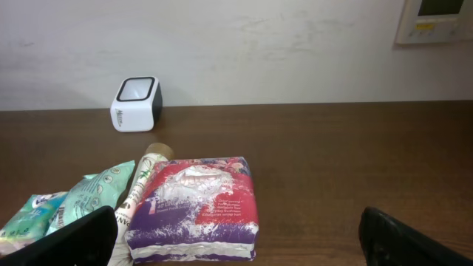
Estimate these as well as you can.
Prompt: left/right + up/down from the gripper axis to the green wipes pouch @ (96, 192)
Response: 6.8in left and 4.7in down.

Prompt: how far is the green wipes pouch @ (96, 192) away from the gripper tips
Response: Approximately 10.5in.

